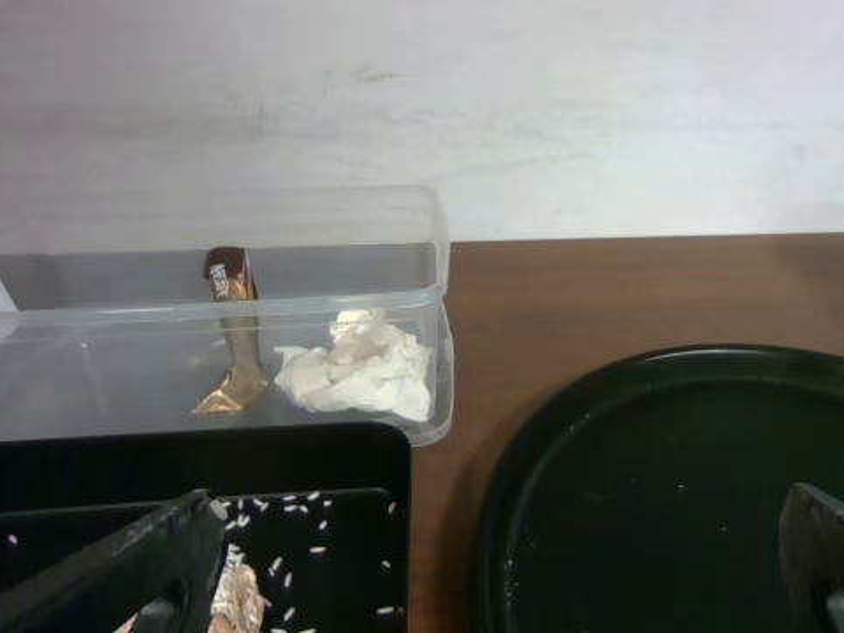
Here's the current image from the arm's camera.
quick check: the shallow black tray @ (651,466) left or right of the tool tip
1) left 2) right
=> 2
Along the approach vector, what's the offset from the TCP to the shallow black tray @ (651,466)?
1) 0.302 m 2) 0.193 m
=> 2
